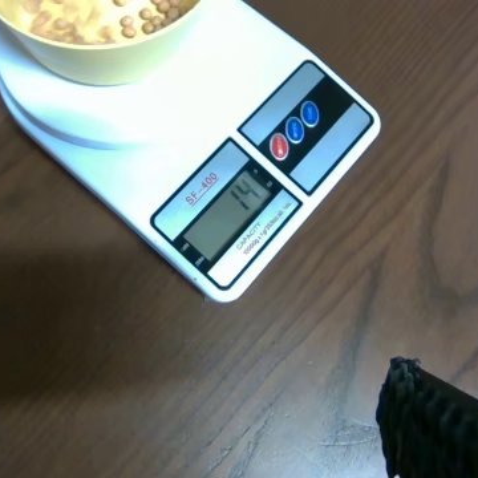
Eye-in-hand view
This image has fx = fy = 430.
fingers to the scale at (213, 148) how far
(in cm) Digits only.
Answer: 16.7
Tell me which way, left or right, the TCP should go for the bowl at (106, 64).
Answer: left
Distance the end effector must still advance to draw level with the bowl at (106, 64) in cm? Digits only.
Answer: 15.4
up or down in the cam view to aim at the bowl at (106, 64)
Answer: up
